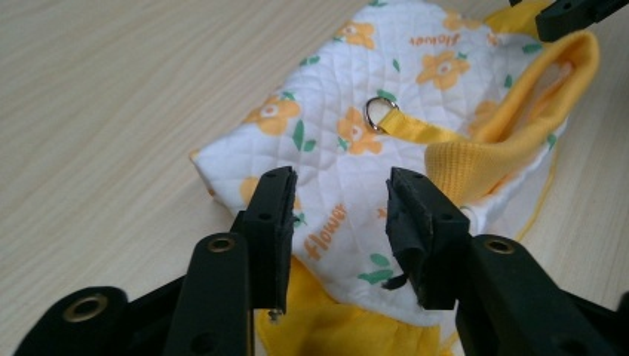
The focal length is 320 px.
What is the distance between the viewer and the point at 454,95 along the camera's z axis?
7.39 inches

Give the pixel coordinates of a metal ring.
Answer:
[380,113]

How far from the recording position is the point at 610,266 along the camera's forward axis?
0.167m

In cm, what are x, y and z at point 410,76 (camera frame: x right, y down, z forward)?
(5.8, -6.2, 19.5)

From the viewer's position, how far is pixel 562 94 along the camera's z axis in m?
0.134

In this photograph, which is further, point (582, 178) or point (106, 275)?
point (582, 178)

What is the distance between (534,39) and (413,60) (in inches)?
2.84

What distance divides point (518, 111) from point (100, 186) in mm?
215

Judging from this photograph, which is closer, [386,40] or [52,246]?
[52,246]

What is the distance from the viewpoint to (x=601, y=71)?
24.1 centimetres

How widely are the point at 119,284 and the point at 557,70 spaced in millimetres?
223

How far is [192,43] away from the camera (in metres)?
0.232

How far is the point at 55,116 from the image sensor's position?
19.5cm

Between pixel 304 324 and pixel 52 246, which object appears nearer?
pixel 304 324

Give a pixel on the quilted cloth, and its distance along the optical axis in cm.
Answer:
[349,156], 17.4 cm

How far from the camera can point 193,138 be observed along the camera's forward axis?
193 millimetres

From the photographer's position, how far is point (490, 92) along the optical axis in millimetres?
187

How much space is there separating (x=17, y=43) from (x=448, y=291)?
0.305 meters

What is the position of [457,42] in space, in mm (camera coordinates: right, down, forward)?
(89, -85, 200)
